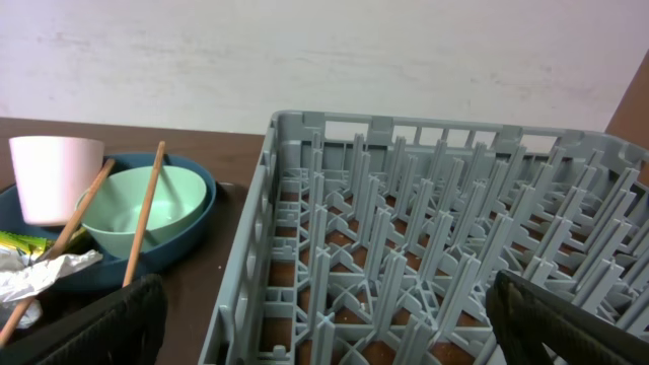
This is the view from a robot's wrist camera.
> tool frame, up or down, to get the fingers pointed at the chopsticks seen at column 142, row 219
down
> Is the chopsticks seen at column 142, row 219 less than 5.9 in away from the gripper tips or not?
no
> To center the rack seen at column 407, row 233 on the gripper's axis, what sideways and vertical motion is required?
right 3.6 in / down 5.2 in
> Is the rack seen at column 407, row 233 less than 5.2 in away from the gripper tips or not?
no
